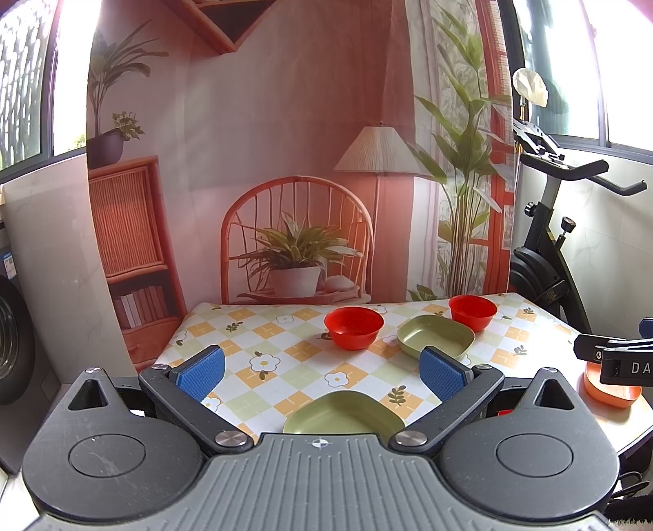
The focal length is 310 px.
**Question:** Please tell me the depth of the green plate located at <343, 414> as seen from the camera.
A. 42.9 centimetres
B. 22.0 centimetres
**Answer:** A.

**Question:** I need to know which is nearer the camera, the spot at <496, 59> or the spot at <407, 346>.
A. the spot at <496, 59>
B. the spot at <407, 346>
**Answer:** B.

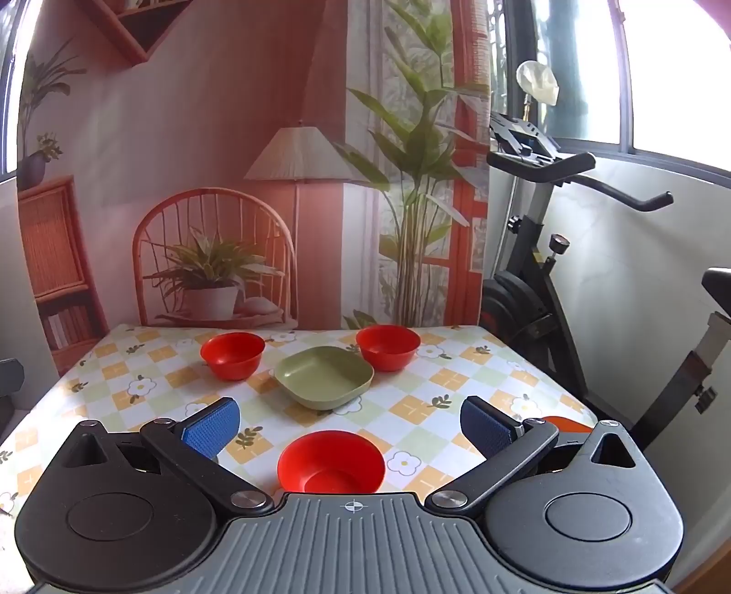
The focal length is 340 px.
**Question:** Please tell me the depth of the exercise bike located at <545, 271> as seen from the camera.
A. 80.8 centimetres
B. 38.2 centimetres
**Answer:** A.

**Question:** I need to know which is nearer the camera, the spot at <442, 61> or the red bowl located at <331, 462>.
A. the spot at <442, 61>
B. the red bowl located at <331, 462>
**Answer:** B.

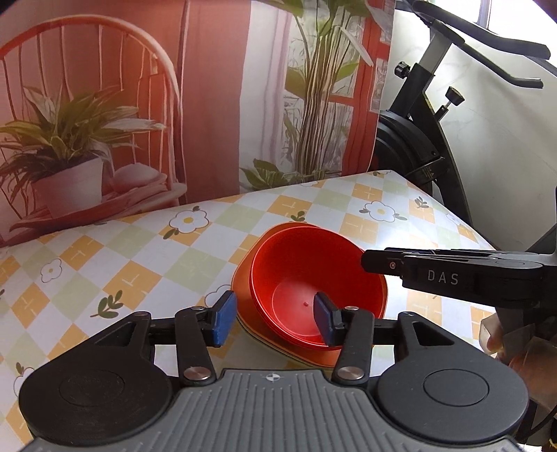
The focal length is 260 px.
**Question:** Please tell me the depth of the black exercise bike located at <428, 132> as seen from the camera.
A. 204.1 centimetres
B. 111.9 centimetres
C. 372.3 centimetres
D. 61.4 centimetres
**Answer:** D.

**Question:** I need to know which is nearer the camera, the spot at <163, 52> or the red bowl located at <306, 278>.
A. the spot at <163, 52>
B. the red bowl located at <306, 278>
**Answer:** B.

